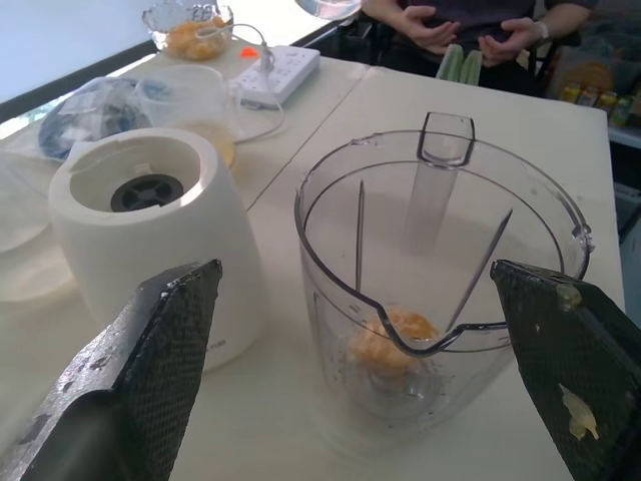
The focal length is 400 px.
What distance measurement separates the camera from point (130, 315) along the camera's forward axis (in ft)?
0.219

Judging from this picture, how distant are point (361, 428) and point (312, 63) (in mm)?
587

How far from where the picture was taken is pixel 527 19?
0.874 metres

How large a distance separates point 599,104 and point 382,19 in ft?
2.860

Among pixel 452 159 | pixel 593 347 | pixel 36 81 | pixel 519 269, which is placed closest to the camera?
pixel 593 347

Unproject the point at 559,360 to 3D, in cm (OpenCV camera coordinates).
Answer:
(4.5, 2.2, 7.3)

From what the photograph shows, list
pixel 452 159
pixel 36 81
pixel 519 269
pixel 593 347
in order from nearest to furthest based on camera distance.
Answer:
pixel 593 347 → pixel 519 269 → pixel 452 159 → pixel 36 81

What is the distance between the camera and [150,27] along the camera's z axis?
691mm

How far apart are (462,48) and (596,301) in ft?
3.241

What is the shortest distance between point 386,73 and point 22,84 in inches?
25.18

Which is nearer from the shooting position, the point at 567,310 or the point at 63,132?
the point at 567,310

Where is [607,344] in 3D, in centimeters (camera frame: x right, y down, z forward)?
(4.5, 1.6, 6.1)

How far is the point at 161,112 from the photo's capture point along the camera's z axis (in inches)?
16.12

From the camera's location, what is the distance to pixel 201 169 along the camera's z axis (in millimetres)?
247

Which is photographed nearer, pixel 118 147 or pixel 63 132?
pixel 118 147

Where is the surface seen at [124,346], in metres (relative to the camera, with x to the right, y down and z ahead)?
(-0.029, 0.016, 0.060)

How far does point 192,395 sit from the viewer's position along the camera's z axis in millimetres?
78

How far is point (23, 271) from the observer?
36.4cm

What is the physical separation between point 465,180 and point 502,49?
846 millimetres

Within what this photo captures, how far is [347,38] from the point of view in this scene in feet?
3.353

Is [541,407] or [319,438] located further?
[319,438]

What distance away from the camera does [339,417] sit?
282mm

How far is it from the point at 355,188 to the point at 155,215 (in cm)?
11.3
